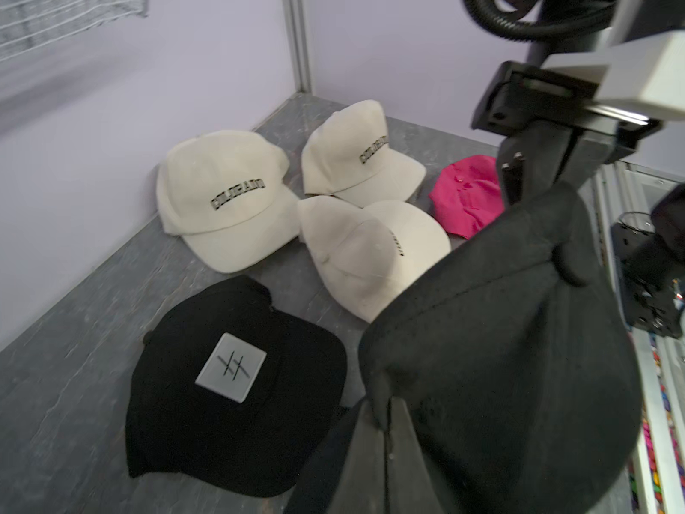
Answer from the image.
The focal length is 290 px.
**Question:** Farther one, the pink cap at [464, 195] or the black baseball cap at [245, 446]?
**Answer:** the pink cap

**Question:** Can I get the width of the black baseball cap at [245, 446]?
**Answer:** 0.208 meters

